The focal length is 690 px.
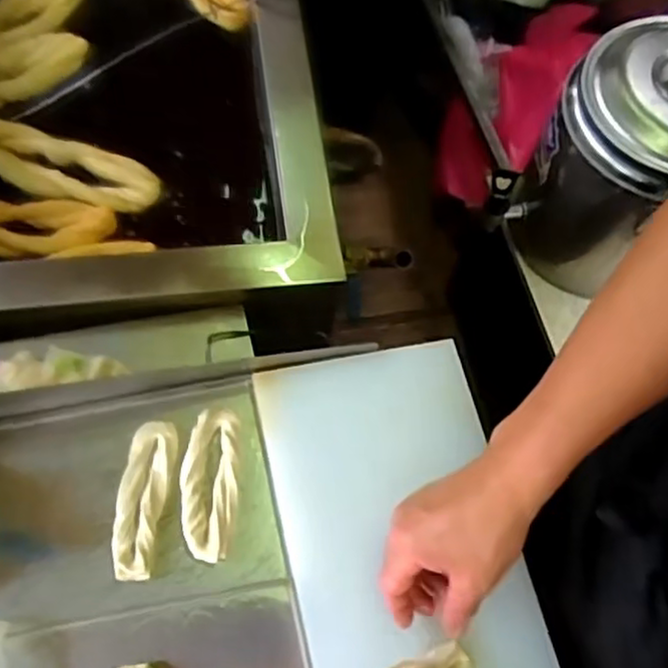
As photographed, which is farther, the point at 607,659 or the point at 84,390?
the point at 84,390

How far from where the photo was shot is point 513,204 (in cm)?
112.5

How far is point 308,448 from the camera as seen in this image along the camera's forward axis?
63.9 centimetres

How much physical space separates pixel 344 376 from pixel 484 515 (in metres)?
0.22

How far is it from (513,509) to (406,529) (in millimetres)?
75

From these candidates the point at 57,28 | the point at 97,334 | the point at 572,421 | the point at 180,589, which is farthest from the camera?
the point at 57,28

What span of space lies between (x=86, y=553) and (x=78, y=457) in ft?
0.27

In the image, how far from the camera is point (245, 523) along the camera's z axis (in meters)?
0.57

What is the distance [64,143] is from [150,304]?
0.31m

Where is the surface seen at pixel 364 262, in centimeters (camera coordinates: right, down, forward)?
(3.8, -9.5, 94.6)

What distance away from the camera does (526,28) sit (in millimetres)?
1555

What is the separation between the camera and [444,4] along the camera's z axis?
154.2 cm

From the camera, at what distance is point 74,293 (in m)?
0.65

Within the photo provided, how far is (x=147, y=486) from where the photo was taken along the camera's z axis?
1.807 ft

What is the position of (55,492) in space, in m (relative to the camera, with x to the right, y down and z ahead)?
(-0.240, 0.136, 0.570)

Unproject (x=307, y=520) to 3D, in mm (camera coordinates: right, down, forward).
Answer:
(-25, 173, 631)

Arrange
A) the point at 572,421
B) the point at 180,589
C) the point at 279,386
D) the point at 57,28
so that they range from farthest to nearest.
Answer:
the point at 57,28
the point at 279,386
the point at 180,589
the point at 572,421

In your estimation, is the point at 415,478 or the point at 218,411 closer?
the point at 218,411

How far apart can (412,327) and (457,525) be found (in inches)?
49.12

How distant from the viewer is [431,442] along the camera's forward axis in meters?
0.65

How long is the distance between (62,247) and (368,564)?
1.643 feet

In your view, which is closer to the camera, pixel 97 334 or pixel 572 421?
pixel 572 421

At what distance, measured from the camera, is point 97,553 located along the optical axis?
536mm
